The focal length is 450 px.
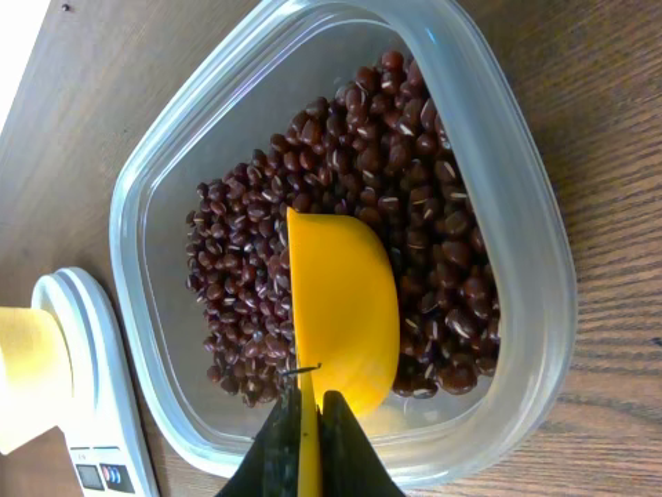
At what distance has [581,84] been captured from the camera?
0.429 ft

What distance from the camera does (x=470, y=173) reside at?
78 millimetres

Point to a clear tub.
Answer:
(509,222)

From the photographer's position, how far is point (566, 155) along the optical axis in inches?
5.32

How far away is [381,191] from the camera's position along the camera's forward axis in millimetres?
132

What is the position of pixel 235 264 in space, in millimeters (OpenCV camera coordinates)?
(-38, 6, 175)

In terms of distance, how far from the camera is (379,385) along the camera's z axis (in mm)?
119

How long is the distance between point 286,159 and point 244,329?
6.8cm

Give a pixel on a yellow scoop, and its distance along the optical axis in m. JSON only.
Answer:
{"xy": [344, 311], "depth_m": 0.118}

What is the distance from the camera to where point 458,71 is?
0.079 meters

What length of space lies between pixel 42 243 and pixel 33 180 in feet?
0.253

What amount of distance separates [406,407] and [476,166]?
7.3 centimetres

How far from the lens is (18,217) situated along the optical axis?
22.71 inches

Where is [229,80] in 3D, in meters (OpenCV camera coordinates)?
(-0.029, -0.048, 0.128)

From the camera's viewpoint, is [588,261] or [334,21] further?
[588,261]

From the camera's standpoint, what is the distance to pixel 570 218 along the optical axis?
136 mm

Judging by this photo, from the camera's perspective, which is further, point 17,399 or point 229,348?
point 17,399

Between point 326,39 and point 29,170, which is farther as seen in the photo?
point 29,170

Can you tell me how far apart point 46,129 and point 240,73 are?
17.82 inches
